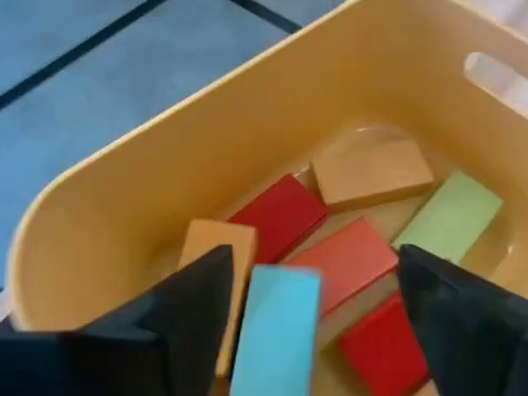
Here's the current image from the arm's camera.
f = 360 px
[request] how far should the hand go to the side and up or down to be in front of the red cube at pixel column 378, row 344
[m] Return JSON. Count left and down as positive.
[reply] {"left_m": -0.029, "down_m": 0.053}
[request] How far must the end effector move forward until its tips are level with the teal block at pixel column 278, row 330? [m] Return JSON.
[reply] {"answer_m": 0.014}
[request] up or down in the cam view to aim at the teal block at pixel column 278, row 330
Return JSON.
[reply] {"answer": "down"}
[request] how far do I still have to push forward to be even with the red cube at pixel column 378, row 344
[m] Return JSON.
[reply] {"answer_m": 0.024}
